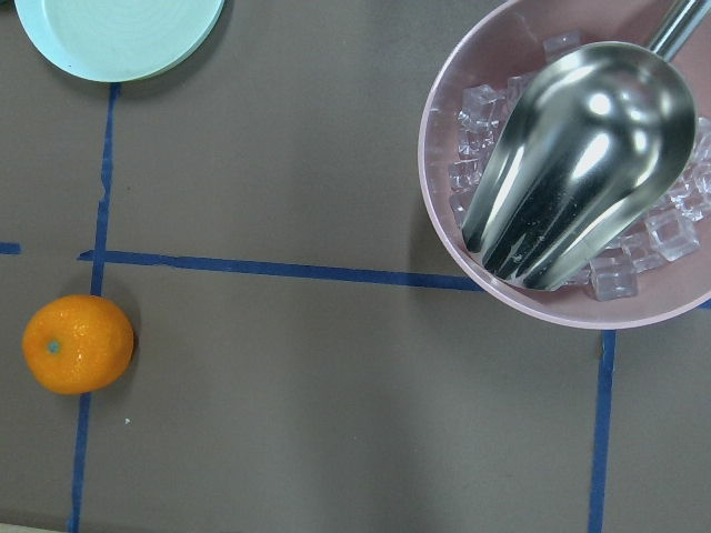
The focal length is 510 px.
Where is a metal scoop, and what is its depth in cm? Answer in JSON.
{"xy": [598, 133], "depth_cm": 29.0}
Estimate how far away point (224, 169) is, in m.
0.415
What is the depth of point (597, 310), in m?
0.315
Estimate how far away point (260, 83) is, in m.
0.414
